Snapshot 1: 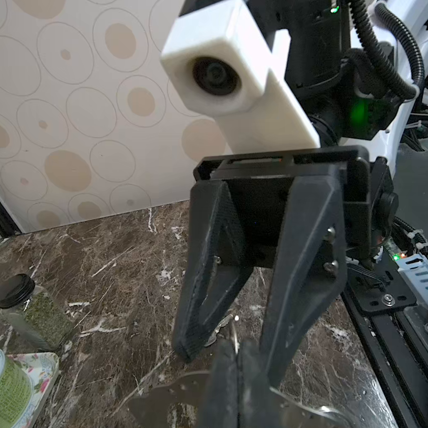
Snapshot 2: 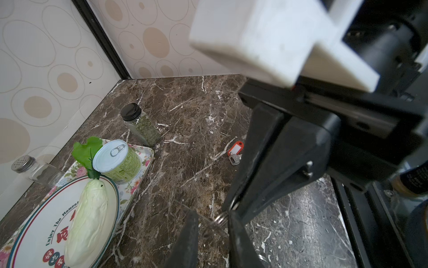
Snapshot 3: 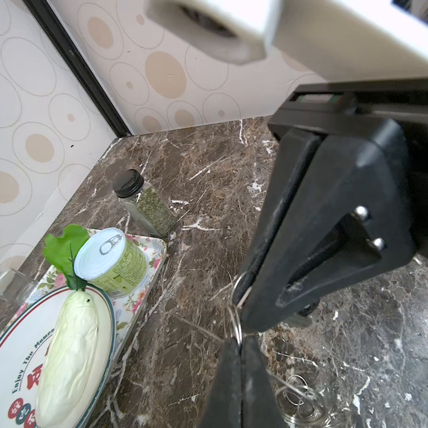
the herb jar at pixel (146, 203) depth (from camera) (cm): 36
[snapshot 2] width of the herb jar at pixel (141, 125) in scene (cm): 5
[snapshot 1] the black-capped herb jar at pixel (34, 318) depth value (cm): 37
